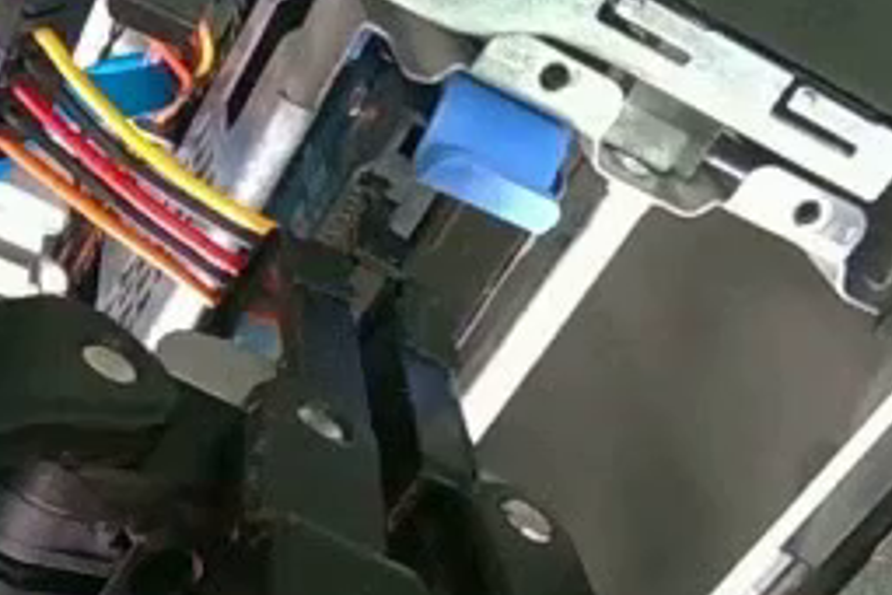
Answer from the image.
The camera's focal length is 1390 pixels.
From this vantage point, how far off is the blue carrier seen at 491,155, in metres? 0.153
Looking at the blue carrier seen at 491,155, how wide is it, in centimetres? 1.6
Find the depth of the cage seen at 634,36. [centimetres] 13.6
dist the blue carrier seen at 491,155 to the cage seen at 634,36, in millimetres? 22
